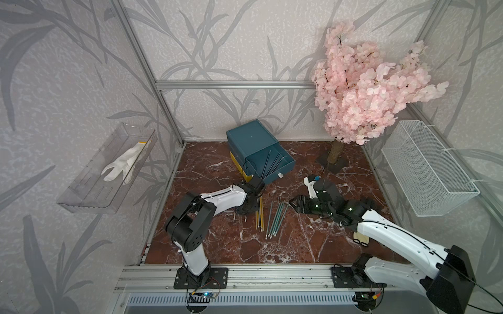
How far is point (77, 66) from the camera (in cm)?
58.9
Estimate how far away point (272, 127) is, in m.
1.206
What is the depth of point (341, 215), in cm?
56.6
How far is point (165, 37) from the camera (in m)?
0.811
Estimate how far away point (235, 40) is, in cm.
82.7
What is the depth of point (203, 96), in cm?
103.1
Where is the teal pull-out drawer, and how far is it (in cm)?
(269, 163), 92.5 cm
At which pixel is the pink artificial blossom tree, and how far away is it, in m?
(360, 92), 0.622 m
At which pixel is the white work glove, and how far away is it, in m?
(126, 163), 0.648 m
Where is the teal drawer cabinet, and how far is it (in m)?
(245, 139), 0.935 m
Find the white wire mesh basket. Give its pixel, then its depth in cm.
(434, 186), 62.4 cm
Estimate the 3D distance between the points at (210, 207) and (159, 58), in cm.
77.7
